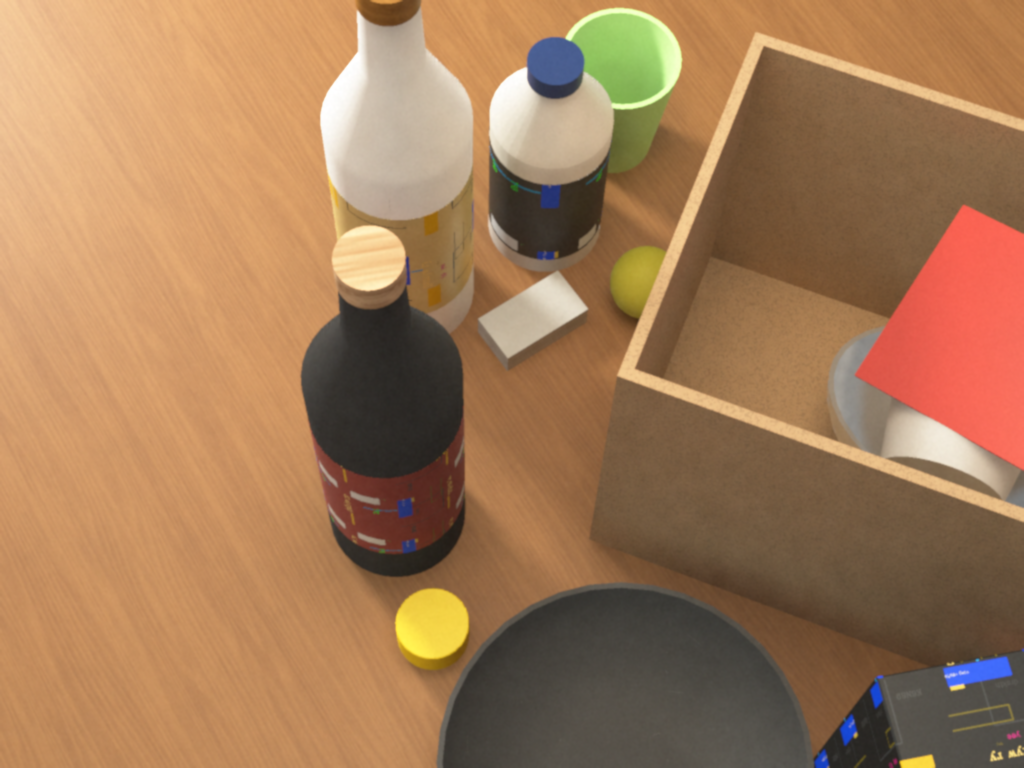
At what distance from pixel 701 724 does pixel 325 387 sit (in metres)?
0.295

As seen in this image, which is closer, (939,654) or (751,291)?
(939,654)

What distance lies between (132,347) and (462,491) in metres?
0.231

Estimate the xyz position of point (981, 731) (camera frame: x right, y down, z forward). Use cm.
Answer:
(19.7, 14.6, 75.5)

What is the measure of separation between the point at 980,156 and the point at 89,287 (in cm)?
51.6

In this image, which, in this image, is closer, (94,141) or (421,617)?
(421,617)

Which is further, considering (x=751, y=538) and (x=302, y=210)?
(x=302, y=210)

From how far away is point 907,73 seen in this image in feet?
3.732

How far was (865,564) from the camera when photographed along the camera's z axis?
887 millimetres

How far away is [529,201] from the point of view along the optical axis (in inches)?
39.45

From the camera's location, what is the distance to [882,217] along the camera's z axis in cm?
97.2

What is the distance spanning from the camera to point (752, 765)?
3.078ft

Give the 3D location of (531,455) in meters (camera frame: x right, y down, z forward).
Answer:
(0.011, 0.041, 1.025)

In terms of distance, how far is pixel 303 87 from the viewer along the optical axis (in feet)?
3.690

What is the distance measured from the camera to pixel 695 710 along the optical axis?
95.9 centimetres

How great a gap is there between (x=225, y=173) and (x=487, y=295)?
0.592ft

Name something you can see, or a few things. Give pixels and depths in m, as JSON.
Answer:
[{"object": "cylinder", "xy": [432, 629], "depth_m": 0.958}]

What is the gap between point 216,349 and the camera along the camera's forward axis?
104.9 centimetres
